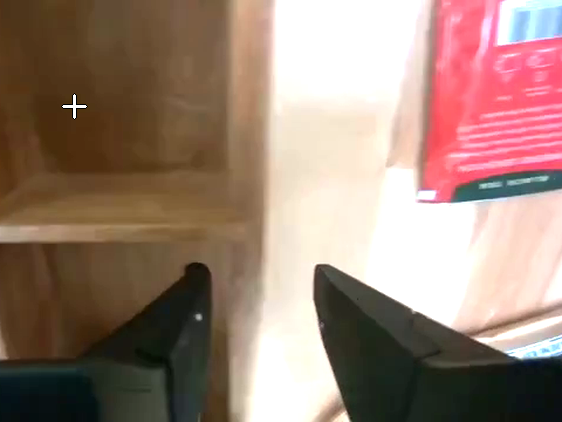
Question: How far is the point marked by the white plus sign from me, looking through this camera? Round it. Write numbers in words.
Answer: Five inches.

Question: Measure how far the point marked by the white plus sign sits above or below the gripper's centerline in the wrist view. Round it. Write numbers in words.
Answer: Up: two inches.

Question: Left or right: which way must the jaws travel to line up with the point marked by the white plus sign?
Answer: Left.

